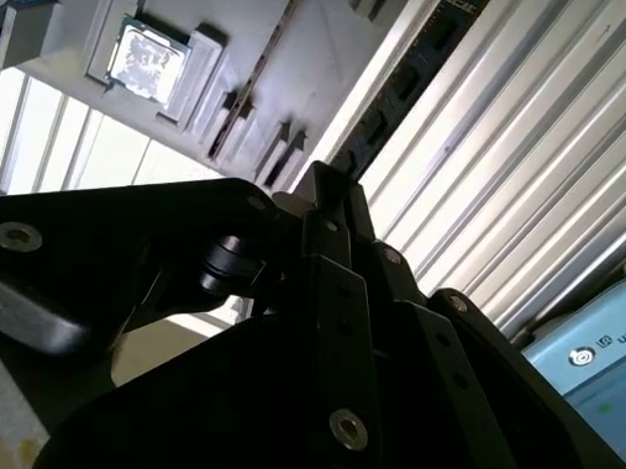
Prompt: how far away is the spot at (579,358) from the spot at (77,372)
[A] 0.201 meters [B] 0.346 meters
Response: [B] 0.346 meters

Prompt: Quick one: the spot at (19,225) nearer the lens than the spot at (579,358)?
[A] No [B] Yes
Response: [B] Yes

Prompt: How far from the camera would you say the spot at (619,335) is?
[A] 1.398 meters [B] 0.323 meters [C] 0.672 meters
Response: [B] 0.323 meters

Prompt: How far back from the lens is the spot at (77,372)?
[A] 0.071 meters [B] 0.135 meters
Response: [A] 0.071 meters

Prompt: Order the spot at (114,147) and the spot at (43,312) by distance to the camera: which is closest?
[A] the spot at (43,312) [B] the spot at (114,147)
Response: [A] the spot at (43,312)

